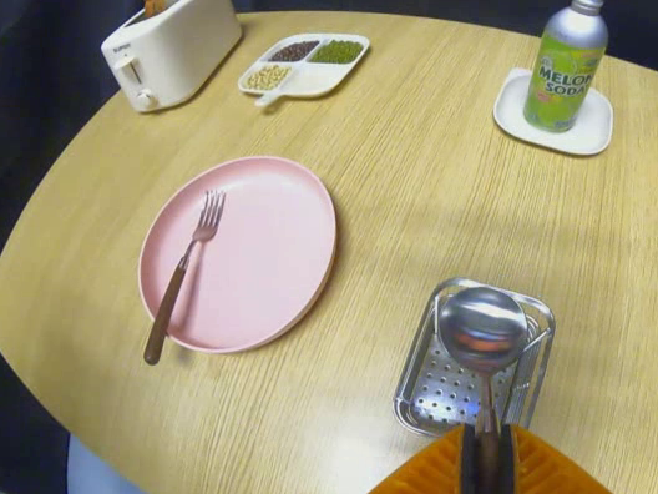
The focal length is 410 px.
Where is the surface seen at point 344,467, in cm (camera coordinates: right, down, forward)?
(-0.4, 18.4, 26.6)

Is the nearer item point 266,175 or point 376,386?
point 376,386

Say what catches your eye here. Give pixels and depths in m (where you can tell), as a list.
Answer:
- fork [182, 271]: 0.364 m
- metal spoon [481, 329]
- white toaster [175, 44]
- pink plate [268, 252]: 0.374 m
- metal cutlery holder [429, 398]: 0.263 m
- soda bottle [570, 60]: 0.275 m

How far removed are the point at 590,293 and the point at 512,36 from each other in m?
0.455

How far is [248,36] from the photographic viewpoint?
0.613 meters

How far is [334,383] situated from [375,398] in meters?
0.035

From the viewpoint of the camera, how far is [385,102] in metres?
0.450

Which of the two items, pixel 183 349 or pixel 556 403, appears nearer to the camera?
pixel 556 403

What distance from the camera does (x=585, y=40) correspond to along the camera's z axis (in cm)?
25.1

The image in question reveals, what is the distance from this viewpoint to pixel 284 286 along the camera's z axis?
0.351m

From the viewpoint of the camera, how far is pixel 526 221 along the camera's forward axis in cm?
33.3

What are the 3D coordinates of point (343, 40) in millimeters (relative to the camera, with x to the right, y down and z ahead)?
(-8, -329, 515)

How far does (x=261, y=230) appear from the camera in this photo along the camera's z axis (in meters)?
0.389

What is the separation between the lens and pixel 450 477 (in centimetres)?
9.7

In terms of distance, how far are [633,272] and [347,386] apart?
270 mm

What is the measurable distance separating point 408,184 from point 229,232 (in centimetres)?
18.2

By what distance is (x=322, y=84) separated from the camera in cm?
47.2

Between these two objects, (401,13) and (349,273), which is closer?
(349,273)
